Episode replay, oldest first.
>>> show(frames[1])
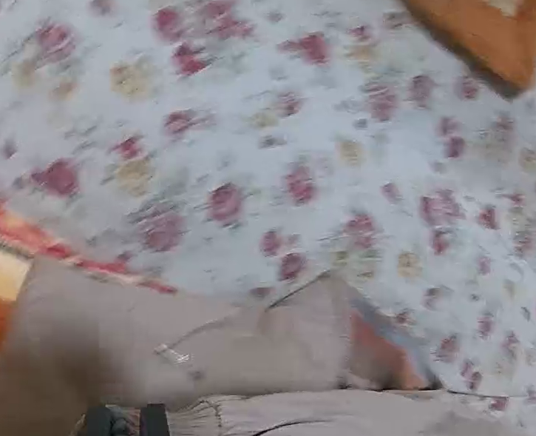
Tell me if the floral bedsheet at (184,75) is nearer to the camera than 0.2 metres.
Nope
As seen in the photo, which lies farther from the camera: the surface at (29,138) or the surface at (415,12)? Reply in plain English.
From the camera's viewpoint, the farther of the surface at (29,138) and the surface at (415,12) is the surface at (415,12).
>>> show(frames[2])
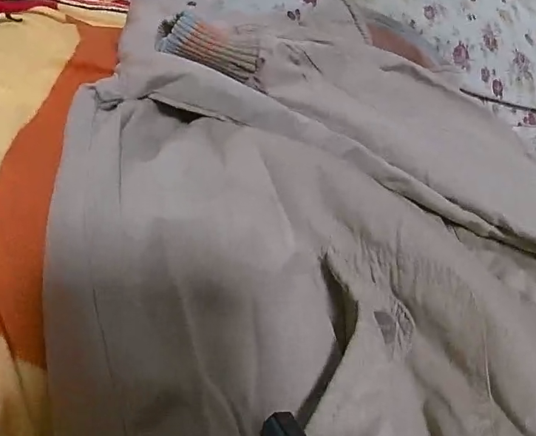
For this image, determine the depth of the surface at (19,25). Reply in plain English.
The range from the camera to the surface at (19,25) is 0.279 metres.
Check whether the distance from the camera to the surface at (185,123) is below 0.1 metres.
Nope
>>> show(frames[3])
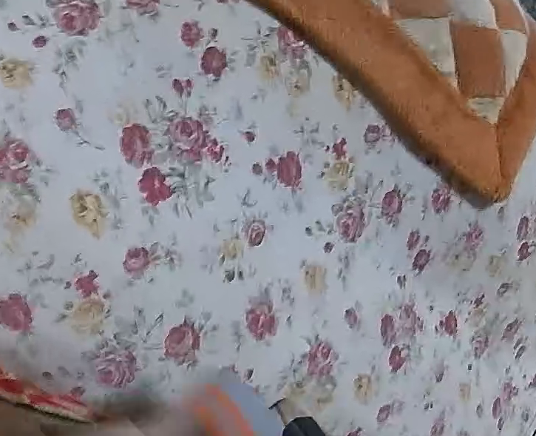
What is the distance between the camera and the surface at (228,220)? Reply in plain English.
The surface at (228,220) sits 0.305 metres from the camera.
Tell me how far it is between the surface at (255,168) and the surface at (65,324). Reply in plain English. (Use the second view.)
Going straight from the surface at (255,168) to the surface at (65,324) covers 0.104 metres.
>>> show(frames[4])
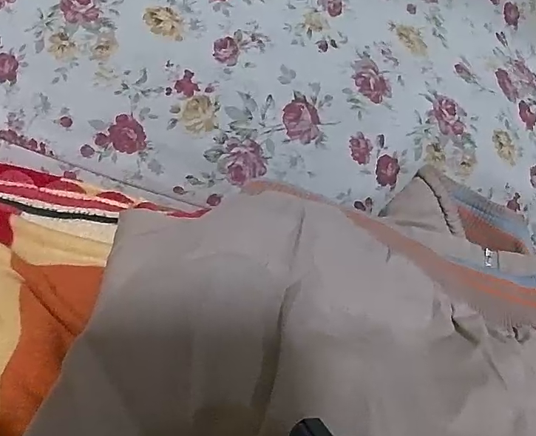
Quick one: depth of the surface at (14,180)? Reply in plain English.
The distance between the lens and the surface at (14,180) is 0.264 metres.
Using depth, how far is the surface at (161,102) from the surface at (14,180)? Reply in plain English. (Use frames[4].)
Between the surface at (161,102) and the surface at (14,180), the distance is 0.109 metres.
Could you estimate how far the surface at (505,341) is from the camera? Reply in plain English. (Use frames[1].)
The estimated depth of the surface at (505,341) from the camera is 0.441 metres.
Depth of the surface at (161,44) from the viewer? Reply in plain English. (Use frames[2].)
Along the camera's viewing axis, the surface at (161,44) is 0.237 metres out.
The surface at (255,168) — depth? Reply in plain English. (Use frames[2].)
Relative to the camera, the surface at (255,168) sits at a depth of 0.199 metres.
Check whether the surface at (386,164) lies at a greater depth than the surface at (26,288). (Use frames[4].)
Yep
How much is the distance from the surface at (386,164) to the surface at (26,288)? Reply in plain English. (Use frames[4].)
Measured point to point, the surface at (386,164) and the surface at (26,288) are 0.231 metres apart.
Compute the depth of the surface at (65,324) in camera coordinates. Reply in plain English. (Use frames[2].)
From the lens, the surface at (65,324) is about 0.135 metres away.
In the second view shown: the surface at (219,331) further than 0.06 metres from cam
Yep
